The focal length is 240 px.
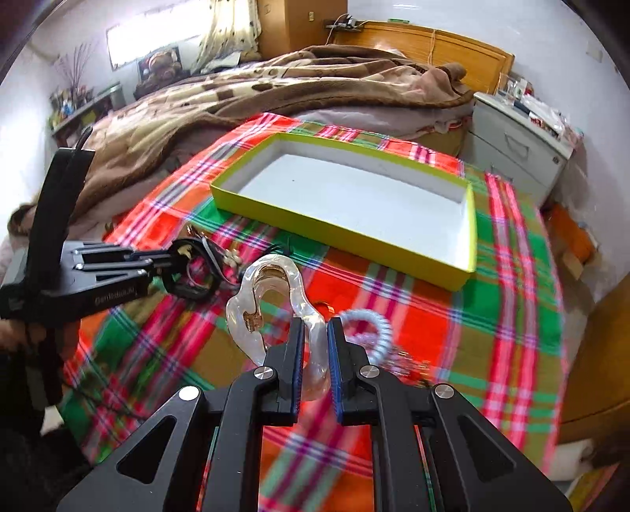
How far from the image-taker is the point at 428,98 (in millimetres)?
585

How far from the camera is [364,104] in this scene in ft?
1.73

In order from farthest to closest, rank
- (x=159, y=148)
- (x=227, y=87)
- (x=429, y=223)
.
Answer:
(x=227, y=87) → (x=159, y=148) → (x=429, y=223)

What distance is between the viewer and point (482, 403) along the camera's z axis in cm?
13.6

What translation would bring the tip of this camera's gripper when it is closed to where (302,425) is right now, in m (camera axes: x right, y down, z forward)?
(-0.008, 0.073, 0.010)

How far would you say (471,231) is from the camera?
20.2cm

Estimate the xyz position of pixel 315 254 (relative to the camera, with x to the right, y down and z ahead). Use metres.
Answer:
(0.002, -0.009, 0.224)

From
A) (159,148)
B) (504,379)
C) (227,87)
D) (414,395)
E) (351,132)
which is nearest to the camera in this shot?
(414,395)

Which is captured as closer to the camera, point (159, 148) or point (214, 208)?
point (214, 208)

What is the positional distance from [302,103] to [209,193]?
1.286ft

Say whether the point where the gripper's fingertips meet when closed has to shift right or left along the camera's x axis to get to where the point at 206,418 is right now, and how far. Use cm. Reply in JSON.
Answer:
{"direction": "left", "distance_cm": 3.4}

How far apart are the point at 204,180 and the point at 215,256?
0.18m

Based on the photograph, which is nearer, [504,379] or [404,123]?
[504,379]

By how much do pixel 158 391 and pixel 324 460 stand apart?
0.14 meters

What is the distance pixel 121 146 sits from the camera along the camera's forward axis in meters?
0.53

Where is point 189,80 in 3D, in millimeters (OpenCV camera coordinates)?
(-769, -1148, 1038)

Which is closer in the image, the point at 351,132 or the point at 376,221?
the point at 376,221

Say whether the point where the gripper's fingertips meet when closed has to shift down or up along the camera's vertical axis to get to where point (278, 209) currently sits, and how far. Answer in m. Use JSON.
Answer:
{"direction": "up", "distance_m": 0.087}

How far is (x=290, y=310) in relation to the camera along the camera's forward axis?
0.19 m

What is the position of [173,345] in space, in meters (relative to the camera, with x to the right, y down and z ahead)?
(-0.118, 0.069, 0.172)

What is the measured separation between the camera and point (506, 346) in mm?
160

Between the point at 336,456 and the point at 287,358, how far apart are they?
0.11 meters

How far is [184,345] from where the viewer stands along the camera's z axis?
173 millimetres

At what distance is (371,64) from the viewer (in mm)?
810

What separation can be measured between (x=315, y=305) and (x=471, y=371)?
146 millimetres

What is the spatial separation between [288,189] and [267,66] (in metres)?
1.21

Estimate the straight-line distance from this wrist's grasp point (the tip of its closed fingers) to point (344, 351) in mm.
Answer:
45
